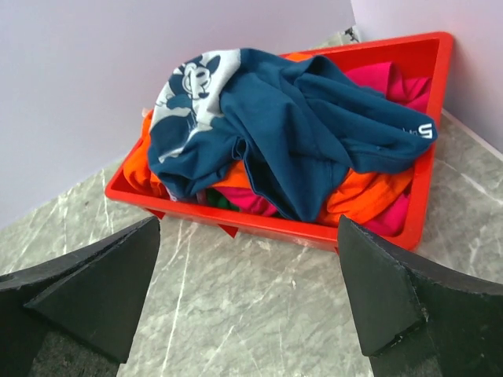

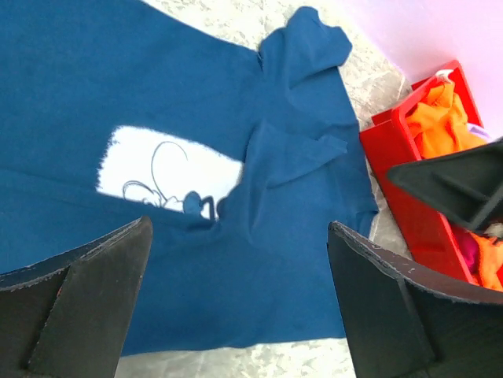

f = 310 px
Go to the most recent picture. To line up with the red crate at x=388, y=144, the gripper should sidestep right.
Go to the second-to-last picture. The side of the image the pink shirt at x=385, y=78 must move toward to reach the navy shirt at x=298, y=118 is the left.
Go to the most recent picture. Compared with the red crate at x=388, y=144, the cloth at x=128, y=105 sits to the left in the photo.
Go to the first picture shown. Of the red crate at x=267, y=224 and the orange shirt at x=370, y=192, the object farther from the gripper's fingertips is the orange shirt.
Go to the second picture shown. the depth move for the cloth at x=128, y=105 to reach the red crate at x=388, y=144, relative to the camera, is farther
